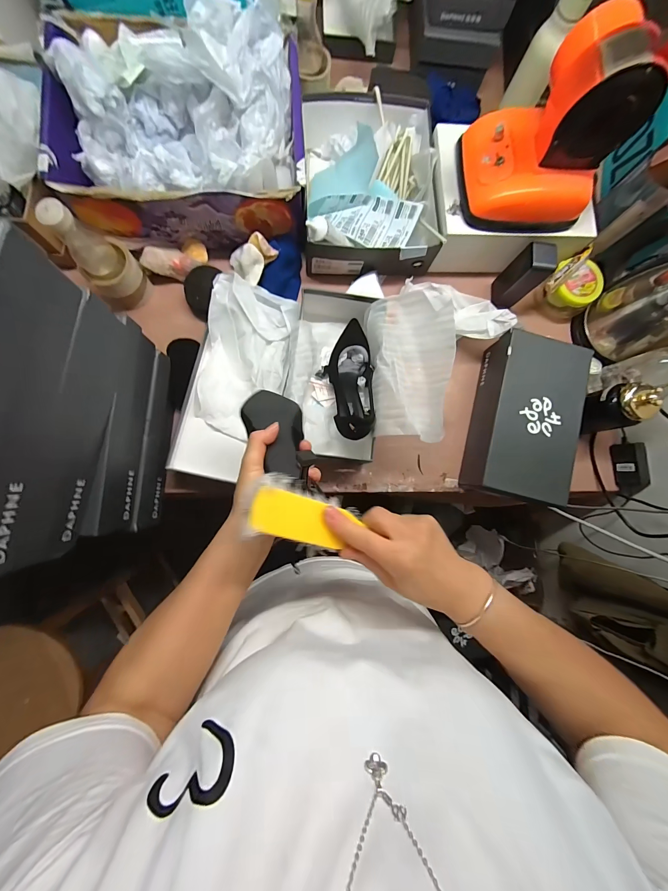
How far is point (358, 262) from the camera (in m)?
0.577
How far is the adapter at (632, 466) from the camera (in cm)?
65.0
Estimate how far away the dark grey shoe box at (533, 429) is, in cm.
60.3
